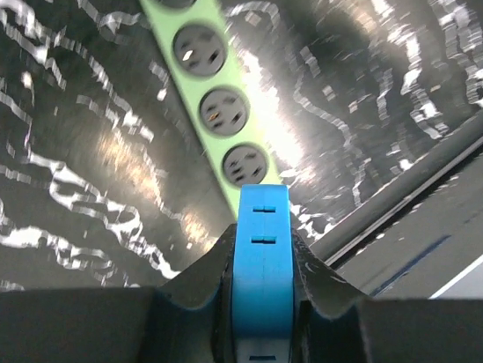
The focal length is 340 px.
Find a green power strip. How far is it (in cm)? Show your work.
Position in the image: (167, 21)
Endpoints: (180, 94), (239, 68)
Apparent span = √((239 - 180)² + (94 - 68)²) = 64 px
Actual span ≈ 4.6 cm
Depth = focal length × actual span / apparent span = 340 × 4.6 / 64 = 24.4 cm
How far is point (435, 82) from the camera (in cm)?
32.2
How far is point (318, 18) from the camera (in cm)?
27.6
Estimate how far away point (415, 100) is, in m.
0.324
